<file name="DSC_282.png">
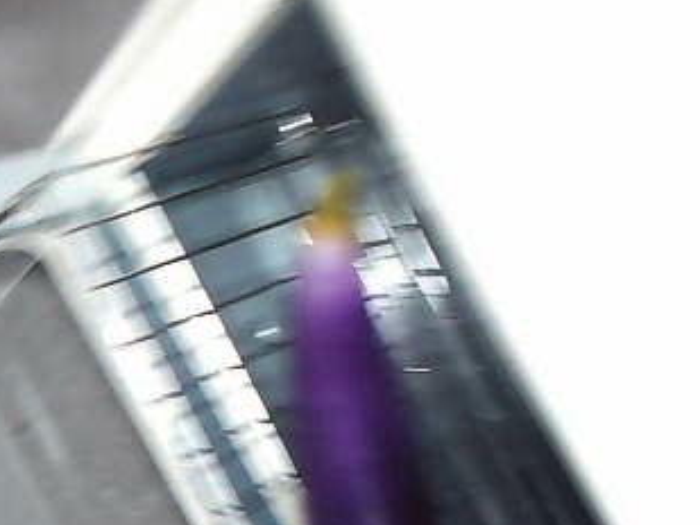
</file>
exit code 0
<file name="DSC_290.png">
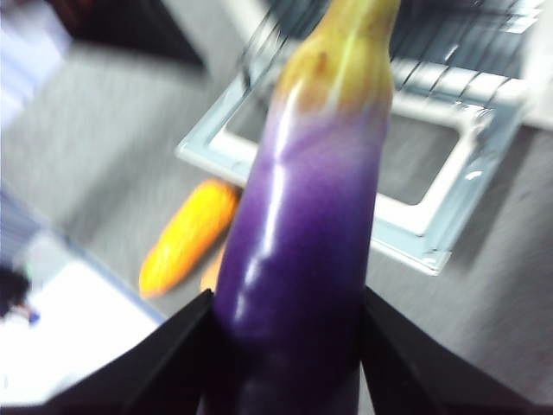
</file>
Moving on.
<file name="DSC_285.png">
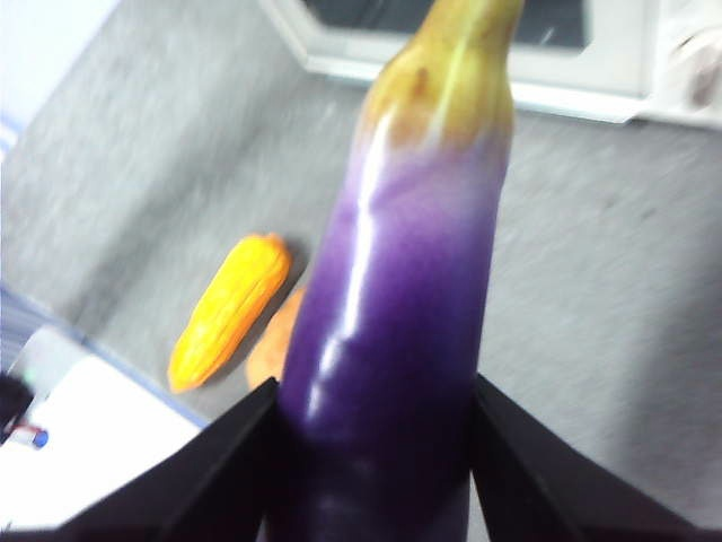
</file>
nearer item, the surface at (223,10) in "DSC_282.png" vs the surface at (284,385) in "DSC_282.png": The surface at (223,10) in "DSC_282.png"
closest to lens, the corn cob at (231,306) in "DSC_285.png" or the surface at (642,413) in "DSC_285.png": The surface at (642,413) in "DSC_285.png"
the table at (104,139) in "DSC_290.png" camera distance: 0.56m
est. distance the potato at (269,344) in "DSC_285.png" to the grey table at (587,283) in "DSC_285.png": 0.21m
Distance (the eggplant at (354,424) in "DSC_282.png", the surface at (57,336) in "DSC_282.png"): 0.14m
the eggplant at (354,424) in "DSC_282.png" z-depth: 0.36m
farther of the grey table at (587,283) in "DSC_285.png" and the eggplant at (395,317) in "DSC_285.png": The grey table
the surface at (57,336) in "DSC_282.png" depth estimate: 0.43m
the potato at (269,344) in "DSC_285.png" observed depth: 0.34m
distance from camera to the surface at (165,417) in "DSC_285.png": 0.41m
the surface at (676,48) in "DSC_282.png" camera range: 0.42m
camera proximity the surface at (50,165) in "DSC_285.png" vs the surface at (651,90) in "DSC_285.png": The surface at (651,90) in "DSC_285.png"
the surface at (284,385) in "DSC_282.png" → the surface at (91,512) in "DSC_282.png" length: 0.09m
